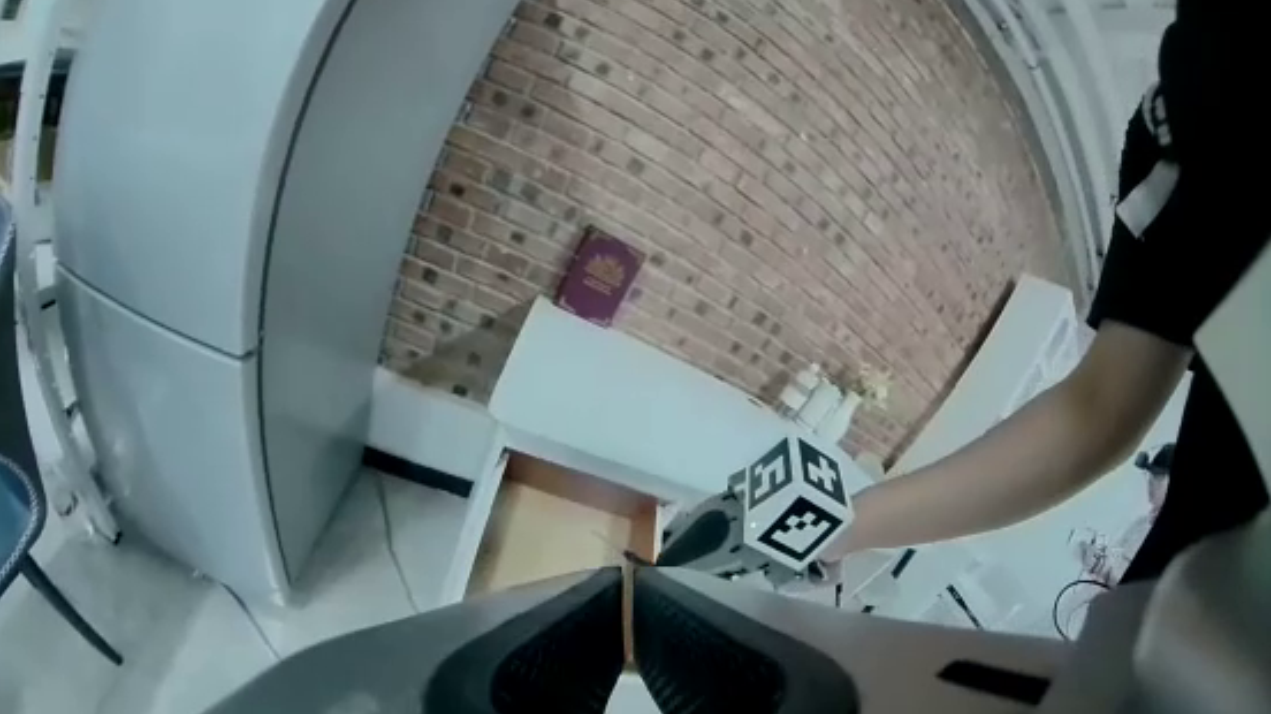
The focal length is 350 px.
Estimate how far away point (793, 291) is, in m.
0.99
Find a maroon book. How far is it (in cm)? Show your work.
Position in the image: (604, 268)
Opposite edges: (572, 265), (628, 293)
Size in pixels = √((628 − 572)² + (293 − 265)²) = 63 px
True size ≈ 15.7 cm
Depth = focal length × true size / size in pixels = 350 × 15.7 / 63 = 87.2 cm
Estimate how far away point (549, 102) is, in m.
0.66
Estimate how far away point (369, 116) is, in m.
0.33
